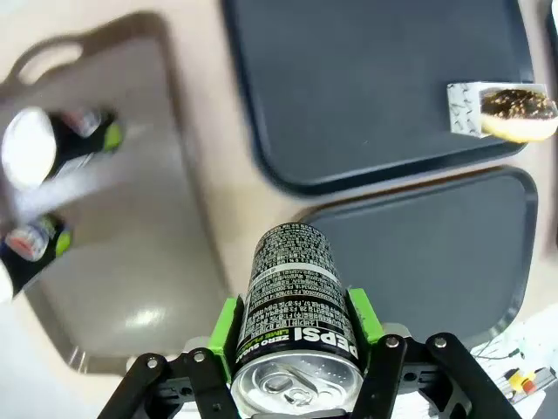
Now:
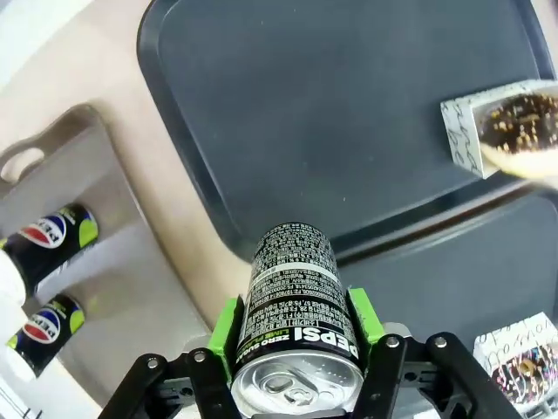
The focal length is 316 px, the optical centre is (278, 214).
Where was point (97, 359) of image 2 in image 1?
[70, 296]
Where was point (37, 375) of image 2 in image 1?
[14, 295]
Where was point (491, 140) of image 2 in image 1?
[489, 110]
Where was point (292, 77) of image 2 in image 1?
[344, 36]
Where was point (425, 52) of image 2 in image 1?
[443, 44]
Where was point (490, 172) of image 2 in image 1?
[486, 134]
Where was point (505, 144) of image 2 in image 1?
[500, 112]
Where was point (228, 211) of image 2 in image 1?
[266, 136]
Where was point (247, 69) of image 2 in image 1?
[309, 20]
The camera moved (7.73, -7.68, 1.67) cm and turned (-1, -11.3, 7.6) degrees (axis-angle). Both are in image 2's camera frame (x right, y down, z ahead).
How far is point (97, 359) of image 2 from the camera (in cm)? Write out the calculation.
In image 1: (70, 296)
Lens distortion: too large to triangulate
Depth by eye ~ 36.3 cm
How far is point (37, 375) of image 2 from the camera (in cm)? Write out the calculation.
In image 1: (14, 295)
Lens distortion: too large to triangulate
Depth by eye ~ 23.0 cm
